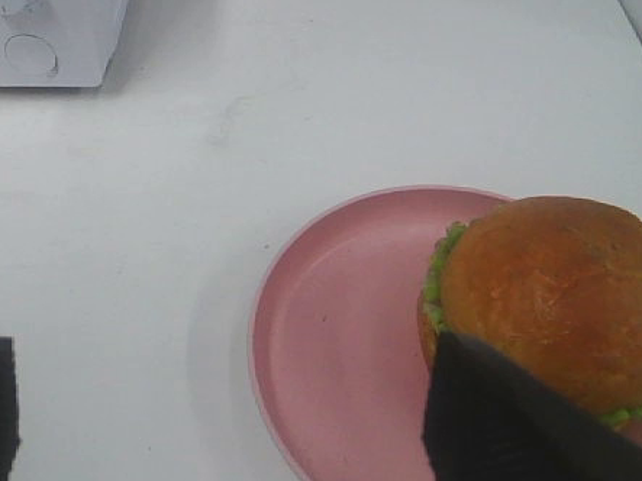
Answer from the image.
If the burger @ (561, 294) moves right, does it get farther from the gripper?
A) Yes
B) No
Answer: A) Yes
Which horizontal direction in the frame leads the round pink plate @ (336, 361) to the burger @ (561, 294)?
A) right
B) left
Answer: A) right
